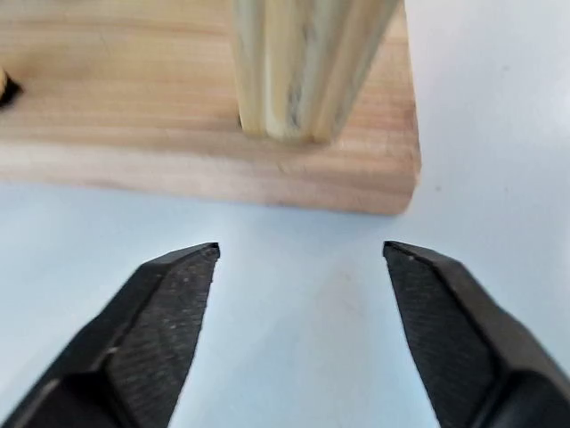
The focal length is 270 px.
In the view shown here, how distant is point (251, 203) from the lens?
0.429ft

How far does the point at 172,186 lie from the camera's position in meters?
0.13

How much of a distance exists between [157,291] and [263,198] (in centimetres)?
7.4

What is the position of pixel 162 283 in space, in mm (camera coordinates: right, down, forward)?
(-32, 13, 65)

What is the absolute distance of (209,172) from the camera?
0.12m

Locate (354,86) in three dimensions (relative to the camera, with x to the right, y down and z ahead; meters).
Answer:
(0.022, -0.052, 0.097)

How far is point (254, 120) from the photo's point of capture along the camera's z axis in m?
0.11

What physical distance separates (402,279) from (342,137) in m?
0.06

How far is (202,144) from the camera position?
0.381 feet

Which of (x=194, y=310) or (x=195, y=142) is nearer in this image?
(x=194, y=310)

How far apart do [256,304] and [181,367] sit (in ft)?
0.13

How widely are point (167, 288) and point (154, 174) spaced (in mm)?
78

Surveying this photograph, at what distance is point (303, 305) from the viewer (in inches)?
4.29

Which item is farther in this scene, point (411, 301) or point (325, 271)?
point (325, 271)

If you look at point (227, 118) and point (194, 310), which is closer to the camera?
point (194, 310)

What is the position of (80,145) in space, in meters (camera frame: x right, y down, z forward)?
(-0.093, -0.037, 0.118)

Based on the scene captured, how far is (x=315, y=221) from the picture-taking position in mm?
126

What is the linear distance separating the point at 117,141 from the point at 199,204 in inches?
1.68

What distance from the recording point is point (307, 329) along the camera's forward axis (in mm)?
105

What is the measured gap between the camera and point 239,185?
0.12 metres

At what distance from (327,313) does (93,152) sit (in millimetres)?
122
